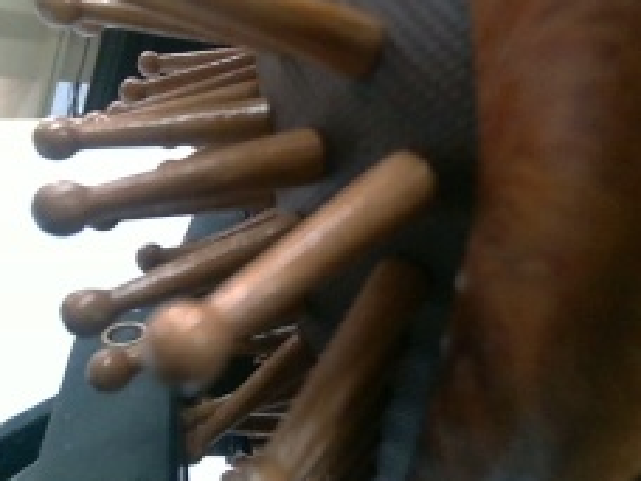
Compute the depth of the spot at [35, 234] in camera coordinates. I need it in m. Just the number.
0.396
Next, the distance between the spot at [99, 471] and the spot at [26, 375]. I need it in m. Just the number.
0.260
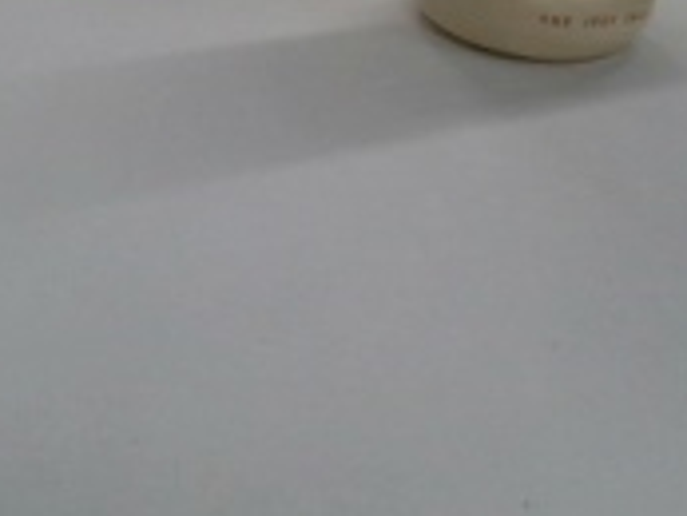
Compute the depth of the spot at [637, 65] in camera coordinates. I need it in m. Just the number.
0.382
Next, the distance between the spot at [25, 156] and the spot at [637, 65]. I need it in m. Just the number.
0.258
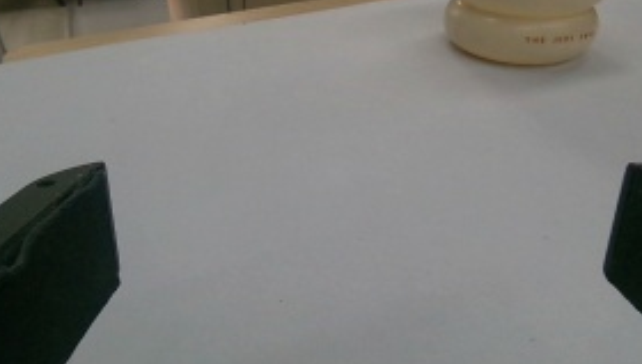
Compute the depth of the spot at [127, 236] in camera coordinates. I need it in m. Just the number.
0.209
Next, the distance between the spot at [471, 294] and the spot at [3, 330]. I need it in m. Just the number.
0.155
